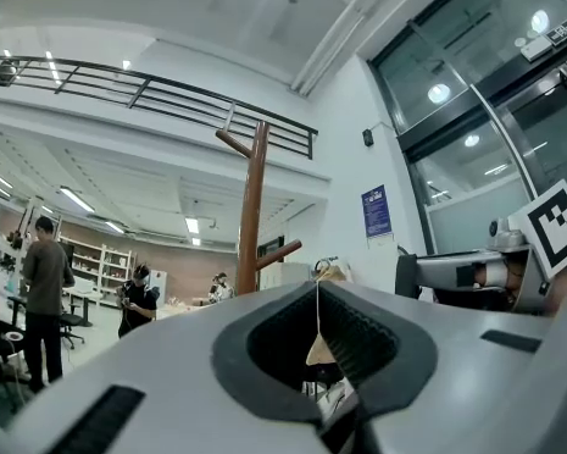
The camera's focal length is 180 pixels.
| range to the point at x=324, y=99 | 2.71 metres. |
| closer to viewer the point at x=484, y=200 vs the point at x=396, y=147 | The point at x=484, y=200. |
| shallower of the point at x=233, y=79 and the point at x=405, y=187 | The point at x=405, y=187. |
